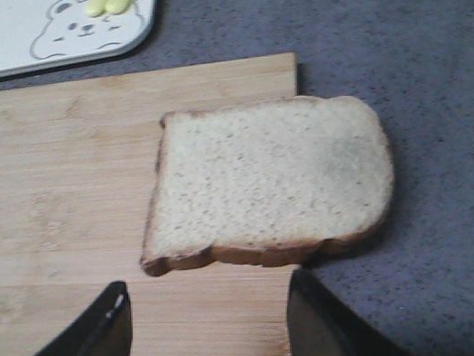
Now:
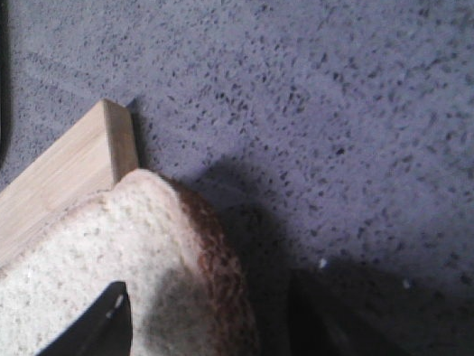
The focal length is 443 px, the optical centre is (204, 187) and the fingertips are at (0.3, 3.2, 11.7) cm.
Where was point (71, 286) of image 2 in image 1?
[279, 136]
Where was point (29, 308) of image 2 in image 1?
[232, 139]
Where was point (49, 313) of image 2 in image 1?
[253, 145]
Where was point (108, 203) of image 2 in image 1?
[320, 104]
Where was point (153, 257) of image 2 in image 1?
[351, 138]
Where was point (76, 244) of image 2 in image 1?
[287, 117]
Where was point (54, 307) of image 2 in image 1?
[259, 143]
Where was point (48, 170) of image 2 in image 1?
[228, 73]
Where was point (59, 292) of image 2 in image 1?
[266, 136]
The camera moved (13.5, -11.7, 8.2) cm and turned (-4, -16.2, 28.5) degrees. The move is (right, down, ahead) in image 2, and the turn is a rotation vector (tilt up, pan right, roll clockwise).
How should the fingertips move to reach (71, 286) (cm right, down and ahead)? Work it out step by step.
Same point in image 1: (279, 136)
Lens distortion: small
With the camera's turn undone = (279, 136) rotated by (4, 16.2, -28.5) degrees = (368, 35)
Shift in x = 368 − 71 = 297 px
Pixels from centre = 368 − 204 = 164 px
Depth = (focal length × move right − pixels from centre × move ahead) ÷ shift = (443 × 13.5 − 164 × 8.2) ÷ 297 = (5980.5 − 1344.8) ÷ 297 = 4635.7 ÷ 297 = 15.6 cm
Right of the camera = (x − centre x) × depth ÷ focal length = (71 − 204) × 15.6 ÷ 443 = -4.7 cm
Down from the camera = (y − centre y) × depth ÷ focal length = (286 − 187) × 15.6 ÷ 443 = 3.5 cm
Offset = (right, down, depth) − fingertips = (-4.7, 3.5, 15.6) − (0.3, 3.2, 11.7) = (-5.0, 0.3, 3.9) cm
Is that point where the fingertips would close? no
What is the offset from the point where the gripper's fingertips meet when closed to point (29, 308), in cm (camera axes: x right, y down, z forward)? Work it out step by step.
Same point in image 1: (232, 139)
Lens distortion: small
With the camera's turn undone = (232, 139) rotated by (4, 16.2, -28.5) degrees = (322, 65)
Shift in x = 322 − 29 = 293 px
Pixels from centre = 322 − 204 = 118 px
Depth = (focal length × move right − pixels from centre × move ahead) ÷ shift = (443 × 13.5 − 118 × 8.2) ÷ 293 = (5980.5 − 967.6) ÷ 293 = 5012.9 ÷ 293 = 17.1 cm
Right of the camera = (x − centre x) × depth ÷ focal length = (29 − 204) × 17.1 ÷ 443 = -6.8 cm
Down from the camera = (y − centre y) × depth ÷ focal length = (308 − 187) × 17.1 ÷ 443 = 4.7 cm
Offset = (right, down, depth) − fingertips = (-6.8, 4.7, 17.1) − (0.3, 3.2, 11.7) = (-7.1, 1.5, 5.4) cm
Is that point where the fingertips would close? no
